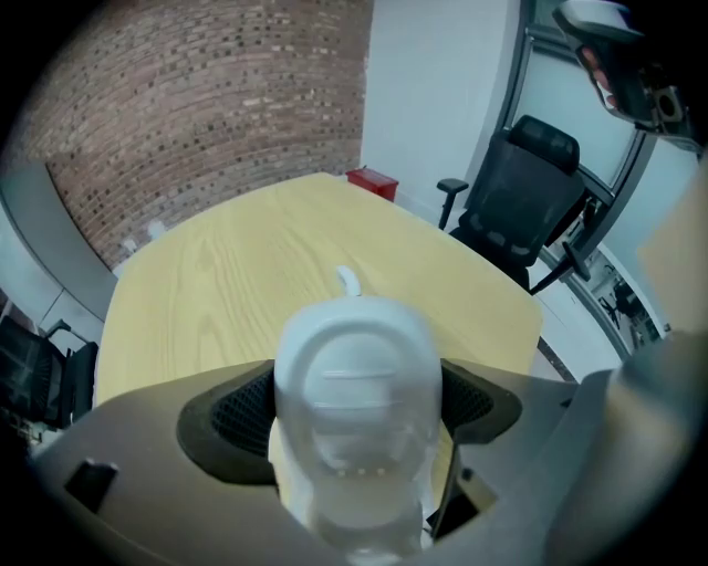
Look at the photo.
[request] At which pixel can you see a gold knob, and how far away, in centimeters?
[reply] Not visible
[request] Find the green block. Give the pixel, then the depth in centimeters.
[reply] Not found
[request] How far off is the spot at pixel column 319, row 273 from the spot at pixel column 435, row 185 in centimeters? Number only.
[reply] 130
